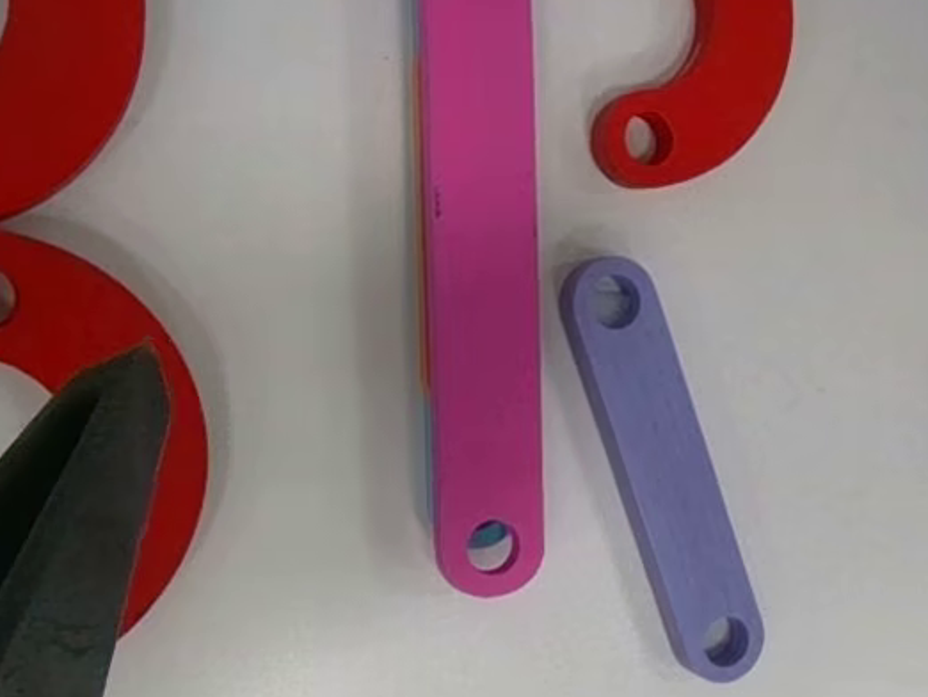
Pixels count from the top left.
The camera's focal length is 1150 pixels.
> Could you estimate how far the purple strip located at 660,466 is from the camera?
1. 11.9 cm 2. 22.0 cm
2.
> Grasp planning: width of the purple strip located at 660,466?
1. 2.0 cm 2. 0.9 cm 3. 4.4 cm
1.
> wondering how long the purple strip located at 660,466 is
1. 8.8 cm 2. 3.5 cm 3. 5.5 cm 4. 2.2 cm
1.
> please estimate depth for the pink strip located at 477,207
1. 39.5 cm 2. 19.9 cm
2.
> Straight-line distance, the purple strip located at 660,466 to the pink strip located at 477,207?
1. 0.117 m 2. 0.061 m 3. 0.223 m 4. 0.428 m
2.
